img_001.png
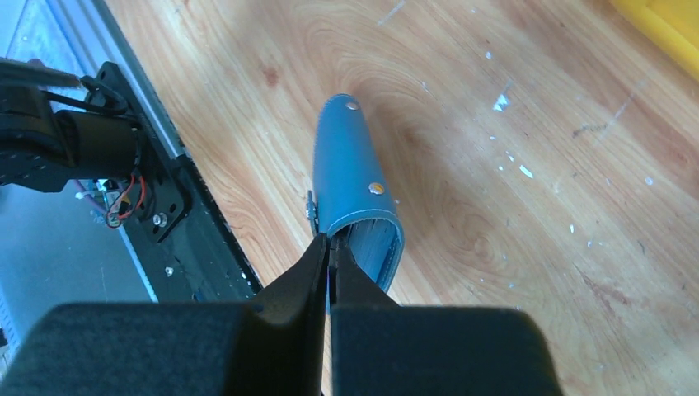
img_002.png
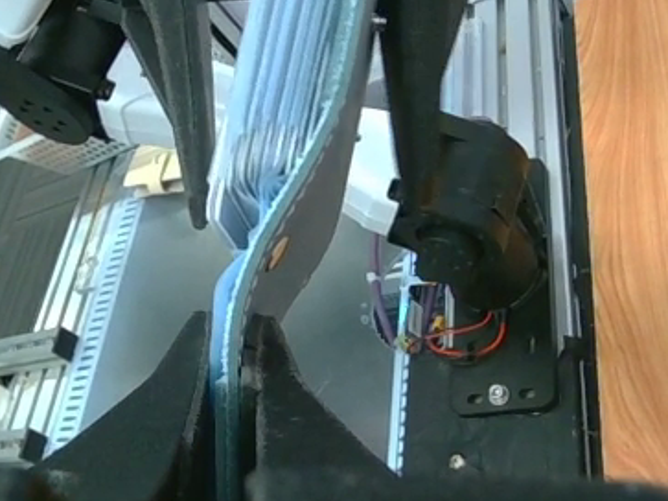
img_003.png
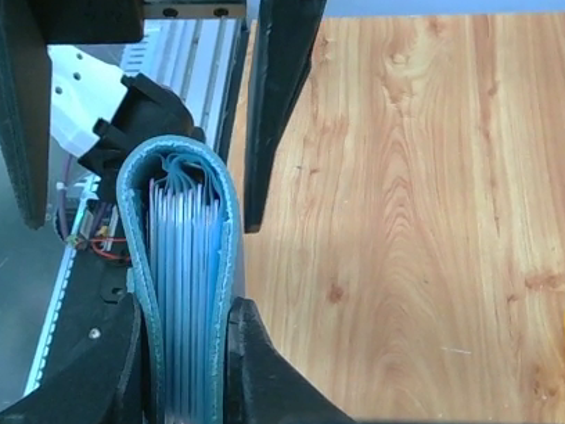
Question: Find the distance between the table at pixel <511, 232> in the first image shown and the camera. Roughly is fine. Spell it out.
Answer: twenty centimetres

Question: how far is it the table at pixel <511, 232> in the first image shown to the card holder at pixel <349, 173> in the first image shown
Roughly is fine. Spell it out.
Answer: eleven centimetres

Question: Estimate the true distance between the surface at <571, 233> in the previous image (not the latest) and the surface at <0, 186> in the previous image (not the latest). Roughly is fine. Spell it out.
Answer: two hundred eighty-five centimetres

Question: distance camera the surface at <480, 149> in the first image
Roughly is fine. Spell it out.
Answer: twenty-one centimetres

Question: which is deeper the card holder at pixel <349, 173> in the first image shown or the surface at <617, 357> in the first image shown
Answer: the surface at <617, 357> in the first image shown

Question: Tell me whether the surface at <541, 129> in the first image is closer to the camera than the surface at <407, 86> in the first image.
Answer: yes

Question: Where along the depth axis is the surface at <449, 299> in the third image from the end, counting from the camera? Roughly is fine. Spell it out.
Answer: twenty-two centimetres

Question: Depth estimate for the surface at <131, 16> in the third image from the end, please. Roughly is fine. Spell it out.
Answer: thirty-seven centimetres

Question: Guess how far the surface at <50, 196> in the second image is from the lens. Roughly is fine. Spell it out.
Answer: two hundred seventy-four centimetres

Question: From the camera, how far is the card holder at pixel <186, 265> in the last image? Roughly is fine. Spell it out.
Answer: thirteen centimetres

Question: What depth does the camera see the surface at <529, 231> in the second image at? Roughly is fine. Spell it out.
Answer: fifty-five centimetres

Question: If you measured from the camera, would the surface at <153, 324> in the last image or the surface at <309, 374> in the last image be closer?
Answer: the surface at <153, 324> in the last image

